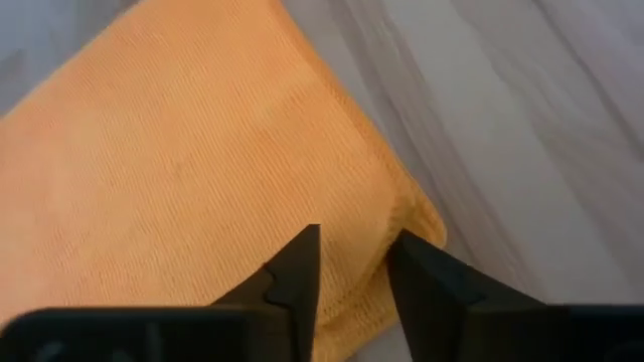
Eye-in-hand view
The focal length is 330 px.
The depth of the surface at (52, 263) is 159 millimeters.
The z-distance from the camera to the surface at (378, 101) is 136 millimeters.
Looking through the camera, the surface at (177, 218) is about 145 millimeters away.
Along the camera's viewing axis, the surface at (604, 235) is 104 millimeters out.
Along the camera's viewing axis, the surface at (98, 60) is 182 millimeters out.
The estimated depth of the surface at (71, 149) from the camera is 173 millimeters.
